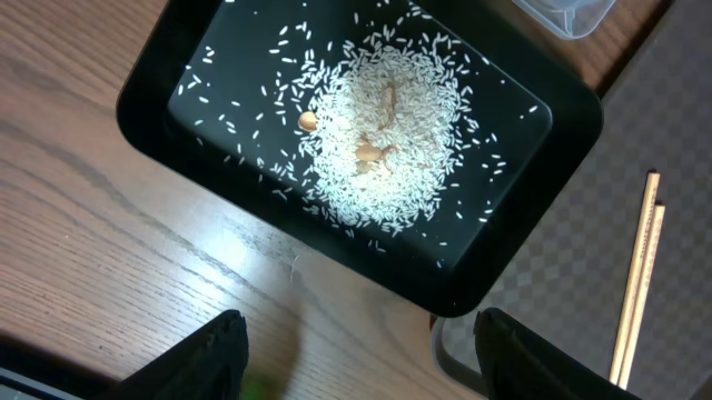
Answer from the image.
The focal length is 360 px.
- At what distance from the camera does the surface at [186, 196] appear? [centimeters] Just the number.
= 26.6
- What's the range from the camera to the surface at [217, 302]? [centimeters] Just the number.
= 28.8
- What distance separates the surface at [186, 196] from the surface at [217, 302]? [centimeters] Just the number.
= 8.9
- Where along the depth axis is the surface at [347, 108], counting from the camera? [centimeters] Just the number.
= 25.8
